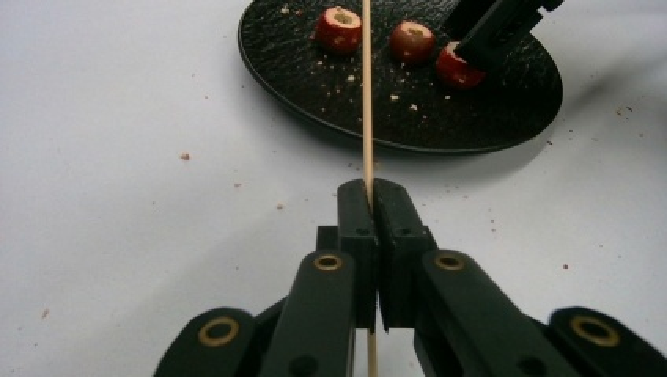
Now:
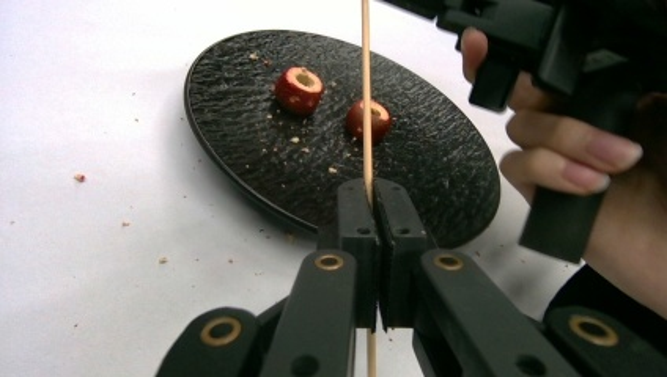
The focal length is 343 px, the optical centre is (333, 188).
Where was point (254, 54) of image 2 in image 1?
[284, 8]
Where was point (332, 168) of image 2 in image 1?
[393, 96]
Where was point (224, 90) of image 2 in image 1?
[272, 48]
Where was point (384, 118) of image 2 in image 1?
[427, 35]
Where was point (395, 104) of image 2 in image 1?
[430, 22]
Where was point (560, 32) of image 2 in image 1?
out of view
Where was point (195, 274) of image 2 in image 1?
[310, 211]
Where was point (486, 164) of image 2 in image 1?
[538, 55]
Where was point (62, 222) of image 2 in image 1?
[188, 194]
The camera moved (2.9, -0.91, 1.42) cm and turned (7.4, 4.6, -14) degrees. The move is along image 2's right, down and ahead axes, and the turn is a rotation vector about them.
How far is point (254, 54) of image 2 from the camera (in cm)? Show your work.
Match in image 1: (284, 8)
Lens distortion: small
Without the rotation = (284, 8) rotated by (-7.4, -4.6, 14) degrees = (297, 50)
Shift in x = 297 - 254 = 43 px
Pixels from centre = 297 - 333 = -36 px
Depth = (focal length * move right - pixels from centre * move ahead) / shift = (343 * 2.9 - (-36) * 1.42) / 43 = (994.7 - (-51.12)) / 43 = 1045.82 / 43 = 24.3 cm
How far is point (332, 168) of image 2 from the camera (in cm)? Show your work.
Match in image 1: (393, 96)
Lens distortion: small
Without the rotation = (393, 96) rotated by (-7.4, -4.6, 14) degrees = (379, 156)
Shift in x = 379 - 332 = 47 px
Pixels from centre = 379 - 333 = 46 px
Depth = (focal length * move right - pixels from centre * move ahead) / shift = (343 * 2.9 - 46 * 1.42) / 47 = (994.7 - 65.32) / 47 = 929.38 / 47 = 19.8 cm
